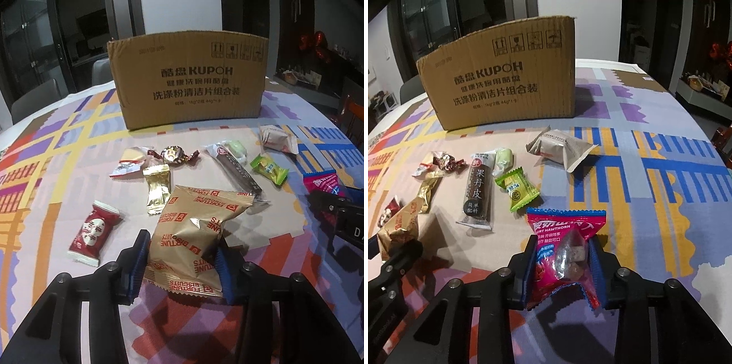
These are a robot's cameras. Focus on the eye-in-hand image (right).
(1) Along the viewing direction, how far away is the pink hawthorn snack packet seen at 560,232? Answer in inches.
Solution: 4.2 inches or so.
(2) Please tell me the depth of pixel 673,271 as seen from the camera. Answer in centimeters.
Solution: It's about 10.3 centimeters away.
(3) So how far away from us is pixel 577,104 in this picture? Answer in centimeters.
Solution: Around 27.2 centimeters.
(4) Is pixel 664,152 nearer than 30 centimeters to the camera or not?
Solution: Yes
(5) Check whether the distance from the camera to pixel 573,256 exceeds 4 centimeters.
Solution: Yes
